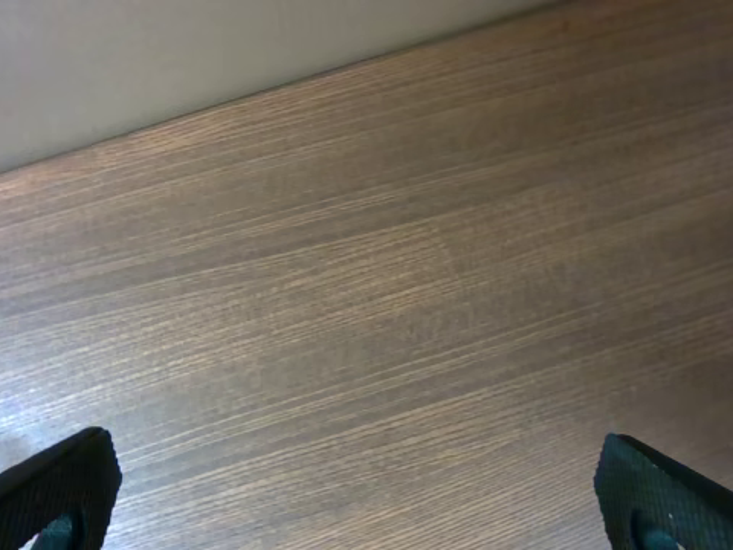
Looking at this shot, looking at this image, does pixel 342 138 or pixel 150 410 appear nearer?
pixel 150 410

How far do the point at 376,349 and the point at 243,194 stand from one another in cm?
14.1

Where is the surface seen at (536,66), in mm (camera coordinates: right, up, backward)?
(132, 161, -384)

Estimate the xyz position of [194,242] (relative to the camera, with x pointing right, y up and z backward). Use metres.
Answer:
(-0.116, 0.022, -0.332)

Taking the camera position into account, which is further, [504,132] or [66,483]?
[504,132]

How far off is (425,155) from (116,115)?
0.722 ft

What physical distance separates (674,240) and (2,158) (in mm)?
470

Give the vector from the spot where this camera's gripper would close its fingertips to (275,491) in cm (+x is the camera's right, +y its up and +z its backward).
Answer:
(-5.1, -9.2, -19.4)

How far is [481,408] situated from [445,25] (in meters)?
0.287

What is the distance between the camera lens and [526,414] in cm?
30.7

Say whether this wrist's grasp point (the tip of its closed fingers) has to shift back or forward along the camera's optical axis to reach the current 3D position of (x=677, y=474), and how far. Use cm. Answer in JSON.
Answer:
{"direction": "back", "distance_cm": 2.0}

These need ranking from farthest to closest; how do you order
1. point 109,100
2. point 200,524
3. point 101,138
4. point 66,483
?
point 101,138 → point 109,100 → point 200,524 → point 66,483

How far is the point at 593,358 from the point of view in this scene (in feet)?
1.046

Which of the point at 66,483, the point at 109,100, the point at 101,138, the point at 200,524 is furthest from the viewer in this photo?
the point at 101,138

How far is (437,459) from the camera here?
0.976 feet

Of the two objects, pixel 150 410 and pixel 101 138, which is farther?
pixel 101 138

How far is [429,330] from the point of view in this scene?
32.0 centimetres

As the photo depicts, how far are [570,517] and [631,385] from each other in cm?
9.0

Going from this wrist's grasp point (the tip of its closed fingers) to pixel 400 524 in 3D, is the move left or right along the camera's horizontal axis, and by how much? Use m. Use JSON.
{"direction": "right", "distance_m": 0.022}

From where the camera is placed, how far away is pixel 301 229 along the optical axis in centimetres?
33.7

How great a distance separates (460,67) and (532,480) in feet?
0.968

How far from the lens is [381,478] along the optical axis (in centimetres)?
29.3

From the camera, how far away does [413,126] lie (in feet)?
1.193

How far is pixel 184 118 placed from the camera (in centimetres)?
35.9

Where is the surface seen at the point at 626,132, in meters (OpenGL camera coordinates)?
(0.193, 0.106, -0.370)

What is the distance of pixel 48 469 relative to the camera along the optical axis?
0.241ft

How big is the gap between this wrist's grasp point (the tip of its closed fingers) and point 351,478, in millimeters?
216
